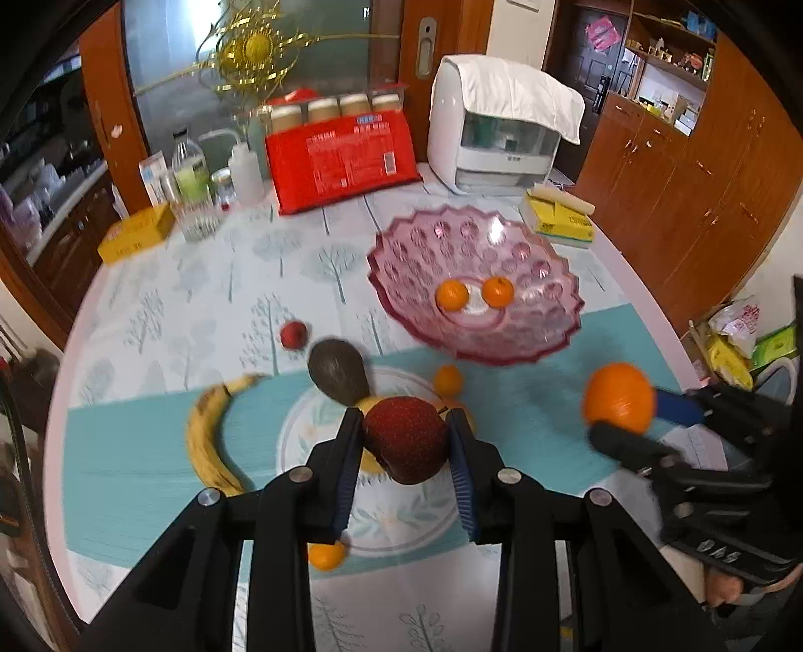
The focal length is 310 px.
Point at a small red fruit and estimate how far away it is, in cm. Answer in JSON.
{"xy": [292, 335], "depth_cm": 34.0}
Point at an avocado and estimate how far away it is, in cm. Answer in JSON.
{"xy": [338, 371], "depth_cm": 29.8}
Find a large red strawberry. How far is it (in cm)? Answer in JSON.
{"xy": [407, 439], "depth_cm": 10.2}
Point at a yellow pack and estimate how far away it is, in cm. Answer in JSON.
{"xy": [560, 221], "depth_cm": 48.3}
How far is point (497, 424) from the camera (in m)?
0.323
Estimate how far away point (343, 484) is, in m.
0.080
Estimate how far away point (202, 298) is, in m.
0.398
